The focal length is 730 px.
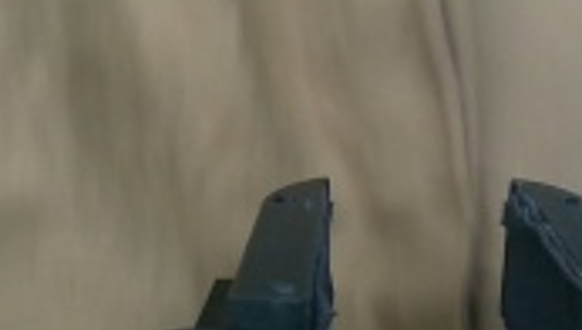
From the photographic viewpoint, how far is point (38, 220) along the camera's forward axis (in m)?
0.122

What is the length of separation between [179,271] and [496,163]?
0.055m

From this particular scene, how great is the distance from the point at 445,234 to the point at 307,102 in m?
0.032

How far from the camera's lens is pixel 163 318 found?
111 millimetres

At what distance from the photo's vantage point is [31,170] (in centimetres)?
12.6

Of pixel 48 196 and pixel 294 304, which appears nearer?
pixel 294 304

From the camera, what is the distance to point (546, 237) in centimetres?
8.2

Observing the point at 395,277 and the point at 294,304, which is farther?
the point at 395,277

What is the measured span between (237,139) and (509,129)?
47mm

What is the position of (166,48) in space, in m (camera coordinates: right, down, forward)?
(-0.021, -0.020, 0.131)

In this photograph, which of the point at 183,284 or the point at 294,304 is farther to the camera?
the point at 183,284

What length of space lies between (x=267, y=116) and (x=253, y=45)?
0.045 feet

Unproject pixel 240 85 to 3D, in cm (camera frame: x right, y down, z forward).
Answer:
(-0.8, -1.3, 12.6)

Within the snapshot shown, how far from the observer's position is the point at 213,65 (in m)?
0.128

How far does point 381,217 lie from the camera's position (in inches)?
4.60

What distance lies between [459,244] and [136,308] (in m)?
0.051

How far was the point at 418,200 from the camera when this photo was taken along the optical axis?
0.116m

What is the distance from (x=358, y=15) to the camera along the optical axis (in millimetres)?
131

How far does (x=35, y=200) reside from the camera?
0.123 meters

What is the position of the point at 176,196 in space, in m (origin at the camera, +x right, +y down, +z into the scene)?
(-0.018, 0.005, 0.120)
